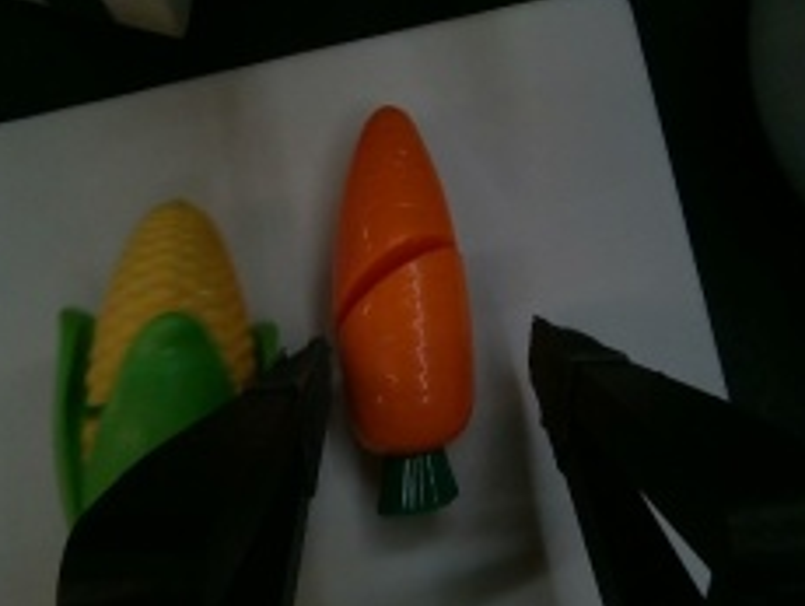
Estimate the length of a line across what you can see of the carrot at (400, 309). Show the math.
Real size ≈ 3.3 cm
Edge pixels: (333, 317), (466, 302)
Size in pixels = √((466 - 333)² + (317 - 302)²) = 134 px
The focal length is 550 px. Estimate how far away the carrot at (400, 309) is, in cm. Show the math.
Distance from the camera = focal length × real size / size in pixels = 550 × 3.3 / 134 = 13.5 cm
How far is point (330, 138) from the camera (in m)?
0.167
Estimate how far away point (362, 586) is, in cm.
14.5
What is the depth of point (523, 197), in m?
0.168
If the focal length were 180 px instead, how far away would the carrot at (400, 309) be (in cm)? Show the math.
Distance from the camera = focal length × real size / size in pixels = 180 × 3.3 / 134 = 4.4 cm
